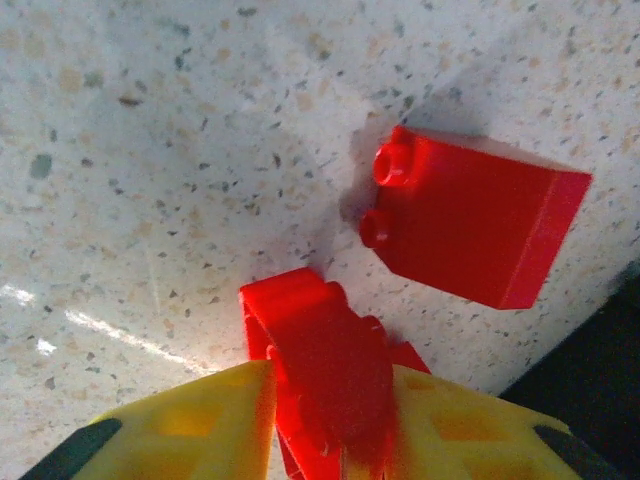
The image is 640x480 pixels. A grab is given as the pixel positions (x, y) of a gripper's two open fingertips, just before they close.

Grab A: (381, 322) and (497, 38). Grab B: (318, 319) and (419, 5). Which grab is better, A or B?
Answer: A

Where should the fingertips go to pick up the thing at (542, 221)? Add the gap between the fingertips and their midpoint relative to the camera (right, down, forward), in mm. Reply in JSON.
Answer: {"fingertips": [[419, 318], [480, 32]], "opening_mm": 73, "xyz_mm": [31, -10, 96]}

